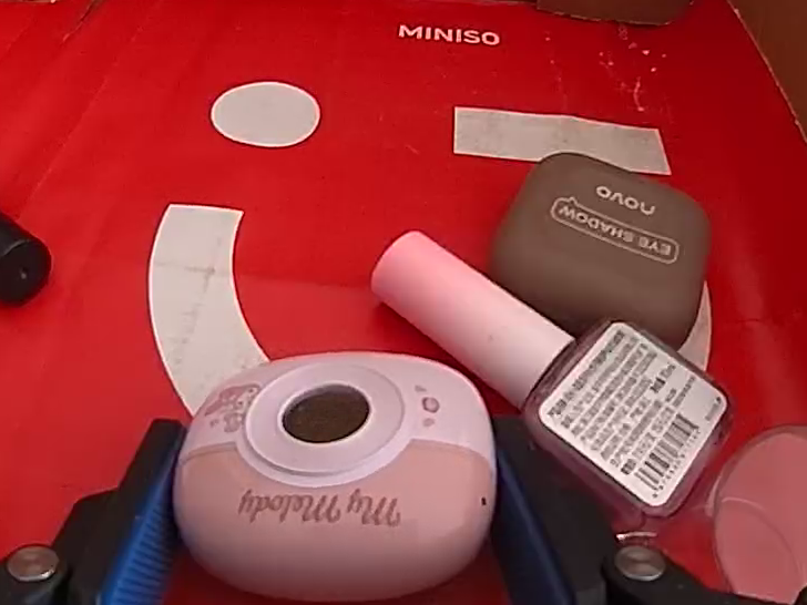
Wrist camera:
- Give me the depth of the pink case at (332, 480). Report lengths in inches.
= 3.6
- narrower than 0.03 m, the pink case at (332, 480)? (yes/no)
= No.
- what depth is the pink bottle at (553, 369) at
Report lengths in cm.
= 11.8
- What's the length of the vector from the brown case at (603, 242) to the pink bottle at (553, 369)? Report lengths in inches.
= 1.4
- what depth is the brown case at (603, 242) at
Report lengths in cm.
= 13.7
